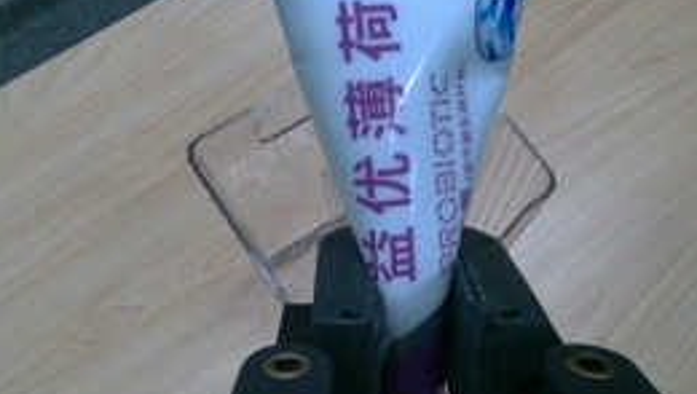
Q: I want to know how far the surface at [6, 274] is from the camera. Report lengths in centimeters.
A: 32.0
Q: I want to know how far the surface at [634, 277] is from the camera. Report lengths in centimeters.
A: 30.4
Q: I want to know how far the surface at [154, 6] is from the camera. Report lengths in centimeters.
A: 40.5
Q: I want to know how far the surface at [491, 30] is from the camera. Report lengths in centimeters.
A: 7.9
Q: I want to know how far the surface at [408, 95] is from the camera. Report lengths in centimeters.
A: 7.8
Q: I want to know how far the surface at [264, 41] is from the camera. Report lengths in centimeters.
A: 38.8
